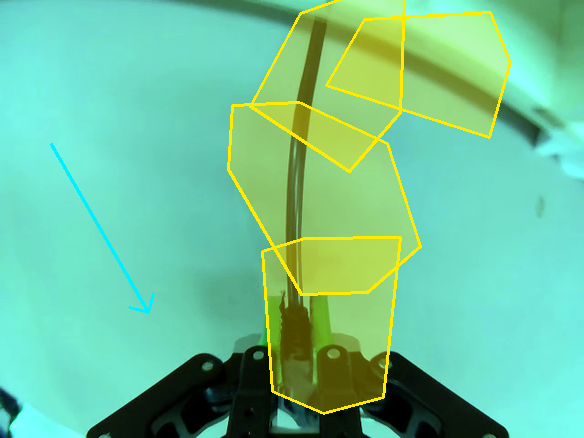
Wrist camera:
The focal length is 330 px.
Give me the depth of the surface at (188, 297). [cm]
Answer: 21.0
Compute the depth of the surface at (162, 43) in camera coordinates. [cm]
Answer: 17.3
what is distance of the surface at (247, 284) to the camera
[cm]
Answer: 20.8
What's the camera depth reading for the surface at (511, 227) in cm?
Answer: 20.1
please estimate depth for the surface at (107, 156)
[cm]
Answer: 18.9
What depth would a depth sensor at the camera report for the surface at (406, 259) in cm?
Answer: 20.5
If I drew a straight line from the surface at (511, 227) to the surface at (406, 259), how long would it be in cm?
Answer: 8.6
